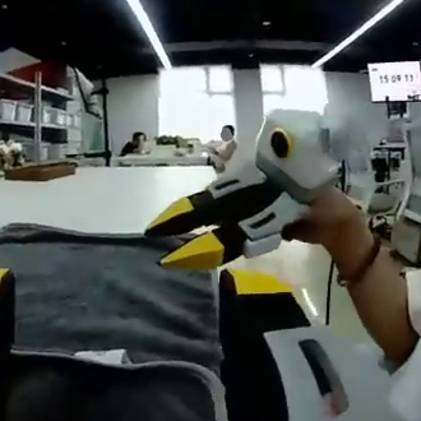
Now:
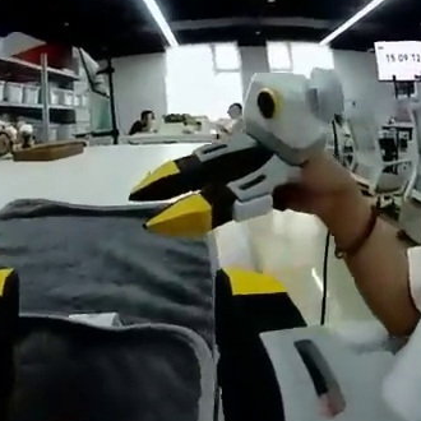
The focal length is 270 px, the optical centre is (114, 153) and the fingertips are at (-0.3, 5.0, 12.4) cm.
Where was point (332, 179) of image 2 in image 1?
[338, 211]
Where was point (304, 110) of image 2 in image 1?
[316, 150]
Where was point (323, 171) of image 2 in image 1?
[330, 206]
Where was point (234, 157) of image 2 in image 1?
[245, 193]
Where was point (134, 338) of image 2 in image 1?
[145, 376]
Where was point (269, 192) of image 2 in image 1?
[279, 230]
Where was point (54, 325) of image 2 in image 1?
[59, 364]
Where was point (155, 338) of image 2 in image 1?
[167, 375]
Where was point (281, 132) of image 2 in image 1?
[293, 171]
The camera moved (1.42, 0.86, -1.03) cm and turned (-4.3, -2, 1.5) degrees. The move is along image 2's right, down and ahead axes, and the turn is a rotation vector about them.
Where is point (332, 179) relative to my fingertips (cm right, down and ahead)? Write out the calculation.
In image 1: (338, 211)
Lens distortion: too large to triangulate
Depth ≈ 18.6 cm
Right of the camera ≈ 19.9 cm
Down from the camera ≈ 2.3 cm
From the fingertips = (right, down, depth) − fingertips = (19.9, 2.3, 18.6) − (-0.3, 5.0, 12.4) = (20.2, -2.7, 6.2) cm
Is that point where the fingertips would close? no
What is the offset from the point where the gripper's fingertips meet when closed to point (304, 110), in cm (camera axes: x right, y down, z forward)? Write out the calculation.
In image 1: (316, 150)
Lens distortion: too large to triangulate
Depth ≈ 16.4 cm
Right of the camera ≈ 14.2 cm
Down from the camera ≈ -3.2 cm
From the fingertips = (right, down, depth) − fingertips = (14.2, -3.2, 16.4) − (-0.3, 5.0, 12.4) = (14.5, -8.2, 4.0) cm
Is that point where the fingertips would close? no
